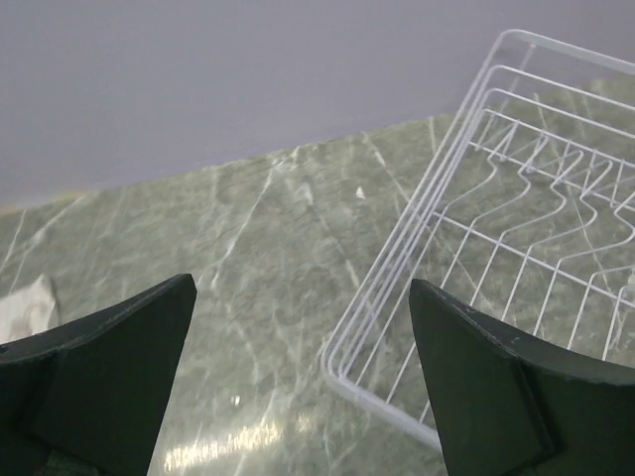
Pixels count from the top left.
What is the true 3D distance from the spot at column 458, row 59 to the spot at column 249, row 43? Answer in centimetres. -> 24.0cm
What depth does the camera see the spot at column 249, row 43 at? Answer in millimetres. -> 357mm
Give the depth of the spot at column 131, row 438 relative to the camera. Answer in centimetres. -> 10.1cm
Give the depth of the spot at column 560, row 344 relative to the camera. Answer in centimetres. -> 36.5cm
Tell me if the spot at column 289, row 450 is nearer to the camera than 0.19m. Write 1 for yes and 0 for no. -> 0
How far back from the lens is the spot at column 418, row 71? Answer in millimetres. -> 437mm
